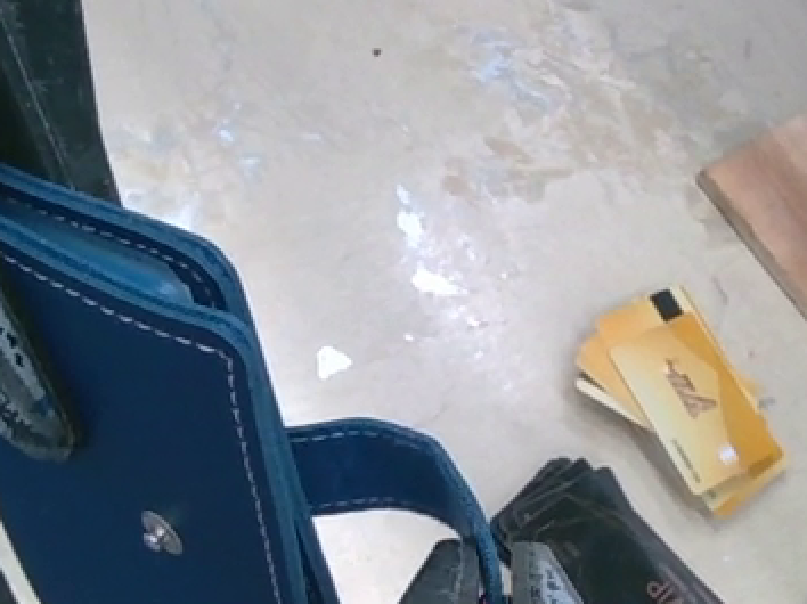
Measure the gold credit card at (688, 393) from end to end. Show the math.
True size: about 9.2 cm
Edge pixels: (647, 329), (744, 480)
Apparent size = sqrt((744 - 647)^2 + (480 - 329)^2) = 179 px
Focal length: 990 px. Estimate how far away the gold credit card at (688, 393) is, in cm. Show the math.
Distance from the camera = focal length * true size / apparent size = 990 * 9.2 / 179 = 50.9 cm
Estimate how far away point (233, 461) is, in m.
0.132
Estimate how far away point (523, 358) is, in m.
0.526
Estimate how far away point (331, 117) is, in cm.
55.5
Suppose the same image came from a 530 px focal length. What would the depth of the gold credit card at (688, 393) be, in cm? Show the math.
Distance from the camera = focal length * true size / apparent size = 530 * 9.2 / 179 = 27.2 cm
